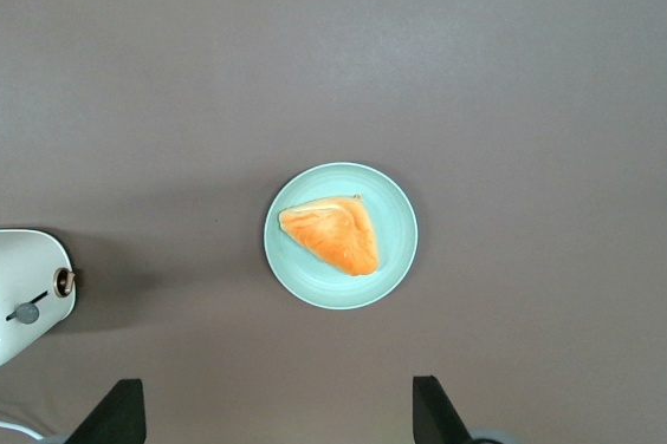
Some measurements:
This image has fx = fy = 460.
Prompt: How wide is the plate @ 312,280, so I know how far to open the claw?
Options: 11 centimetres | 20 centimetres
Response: 20 centimetres

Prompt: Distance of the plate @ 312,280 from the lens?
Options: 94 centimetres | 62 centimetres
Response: 62 centimetres

